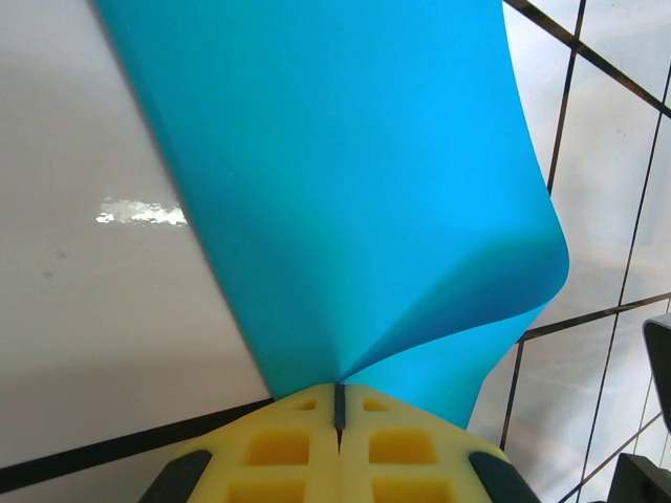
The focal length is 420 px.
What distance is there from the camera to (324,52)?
0.251 feet

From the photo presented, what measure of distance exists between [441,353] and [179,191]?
0.271ft

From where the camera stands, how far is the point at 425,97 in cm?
9.4

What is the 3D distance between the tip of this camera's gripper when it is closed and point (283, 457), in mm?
23

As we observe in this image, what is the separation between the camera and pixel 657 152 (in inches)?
8.05

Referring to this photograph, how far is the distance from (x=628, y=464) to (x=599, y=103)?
0.430ft

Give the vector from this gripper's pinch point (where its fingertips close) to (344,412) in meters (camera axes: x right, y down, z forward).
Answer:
(0.001, -0.005, -0.017)

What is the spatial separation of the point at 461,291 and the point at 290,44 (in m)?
0.078

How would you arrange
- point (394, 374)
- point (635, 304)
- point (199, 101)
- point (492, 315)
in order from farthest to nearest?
point (635, 304)
point (492, 315)
point (394, 374)
point (199, 101)

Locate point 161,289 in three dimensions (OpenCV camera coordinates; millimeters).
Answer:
(-28, 6, 67)

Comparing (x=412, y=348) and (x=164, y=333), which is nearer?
(x=164, y=333)

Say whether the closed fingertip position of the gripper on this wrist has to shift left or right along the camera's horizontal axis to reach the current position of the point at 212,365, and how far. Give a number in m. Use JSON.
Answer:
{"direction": "left", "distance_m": 0.023}

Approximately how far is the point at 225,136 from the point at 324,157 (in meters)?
0.020

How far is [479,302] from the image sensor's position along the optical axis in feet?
0.399

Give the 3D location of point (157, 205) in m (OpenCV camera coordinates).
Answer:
(-0.027, -0.007, 0.064)

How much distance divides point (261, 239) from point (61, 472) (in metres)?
0.047

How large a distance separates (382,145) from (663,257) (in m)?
0.244

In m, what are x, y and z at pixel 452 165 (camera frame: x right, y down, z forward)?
(0.030, -0.022, 0.104)

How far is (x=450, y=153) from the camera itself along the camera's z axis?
0.338ft

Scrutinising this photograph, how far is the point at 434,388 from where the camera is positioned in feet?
0.381

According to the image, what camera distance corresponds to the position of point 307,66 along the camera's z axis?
75 mm

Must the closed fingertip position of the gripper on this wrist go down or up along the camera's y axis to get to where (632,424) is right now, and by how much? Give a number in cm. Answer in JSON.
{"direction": "down", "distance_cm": 8.0}

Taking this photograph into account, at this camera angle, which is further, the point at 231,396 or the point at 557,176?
the point at 557,176

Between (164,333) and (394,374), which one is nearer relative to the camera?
(164,333)

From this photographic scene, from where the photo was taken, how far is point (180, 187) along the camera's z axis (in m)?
0.066

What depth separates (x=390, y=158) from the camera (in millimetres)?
91

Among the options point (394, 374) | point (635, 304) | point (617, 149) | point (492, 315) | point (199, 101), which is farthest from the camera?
point (635, 304)
